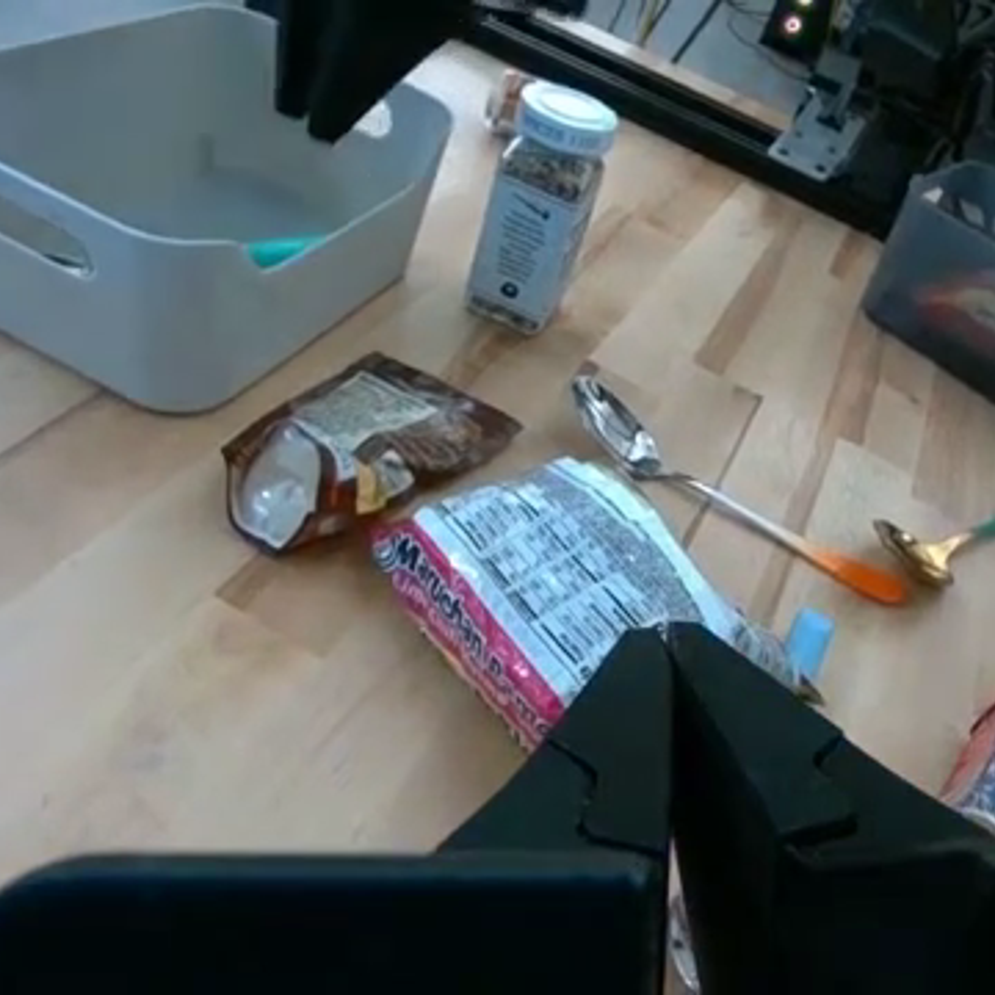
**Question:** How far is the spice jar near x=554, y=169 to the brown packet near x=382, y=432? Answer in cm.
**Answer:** ~14.3 centimetres

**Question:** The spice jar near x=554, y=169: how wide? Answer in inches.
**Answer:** That'd be about 1.8 inches.

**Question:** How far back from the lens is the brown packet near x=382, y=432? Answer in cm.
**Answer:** Roughly 34.9 centimetres from the viewpoint.

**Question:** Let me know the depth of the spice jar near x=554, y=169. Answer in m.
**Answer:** Its depth is about 0.394 metres.

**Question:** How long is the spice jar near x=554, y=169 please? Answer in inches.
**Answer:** Around 4.3 inches long.

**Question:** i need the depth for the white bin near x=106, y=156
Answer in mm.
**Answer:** Estimated at 431 millimetres.

